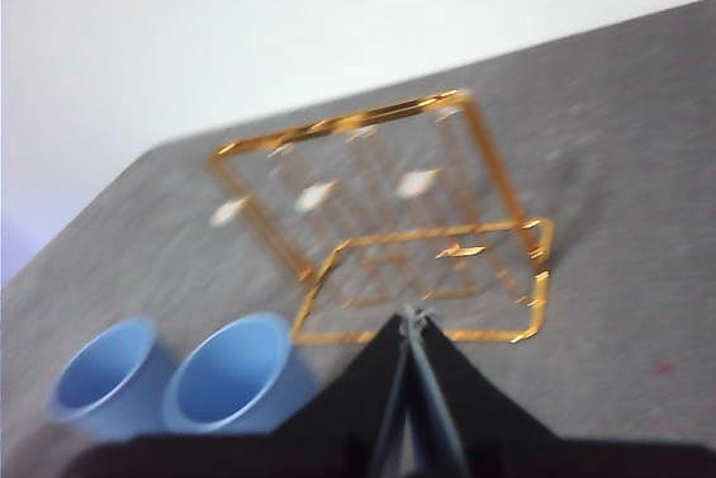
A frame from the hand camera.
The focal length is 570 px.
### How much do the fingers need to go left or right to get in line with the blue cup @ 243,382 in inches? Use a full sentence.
The TCP must translate sideways to align with the blue cup @ 243,382, by 4.7 inches left.

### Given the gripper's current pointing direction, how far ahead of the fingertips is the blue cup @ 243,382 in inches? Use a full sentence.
Measured along the approach axis, the fingertips are short of the blue cup @ 243,382 by 8.5 inches.

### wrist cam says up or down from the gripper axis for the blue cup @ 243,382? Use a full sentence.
Pointing the TCP at the blue cup @ 243,382 means moving it in the image down.

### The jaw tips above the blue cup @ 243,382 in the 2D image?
Yes.

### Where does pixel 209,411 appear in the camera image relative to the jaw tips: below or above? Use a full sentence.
Pixel 209,411 appears below the jaw tips in the camera image.

